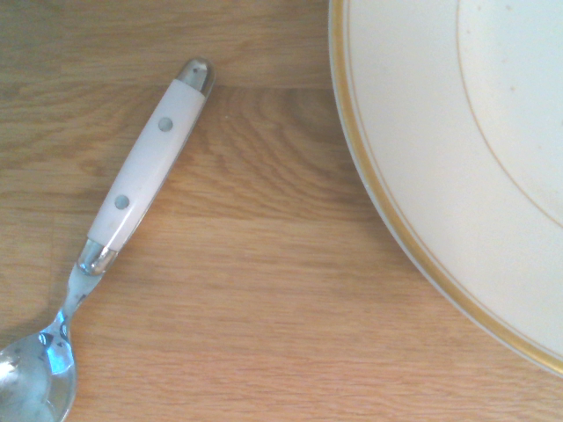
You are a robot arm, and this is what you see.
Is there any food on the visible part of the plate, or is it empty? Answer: It looks empty
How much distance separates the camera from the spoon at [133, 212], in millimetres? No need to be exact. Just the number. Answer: 194
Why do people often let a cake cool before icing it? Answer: Icing can melt and slide off a cake that is still warm.
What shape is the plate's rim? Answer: Curved, like part of a circle
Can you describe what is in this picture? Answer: A spoon with a white handle lies on a wooden surface beside part of a cream plate with gold trim.
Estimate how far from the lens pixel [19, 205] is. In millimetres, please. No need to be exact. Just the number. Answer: 212
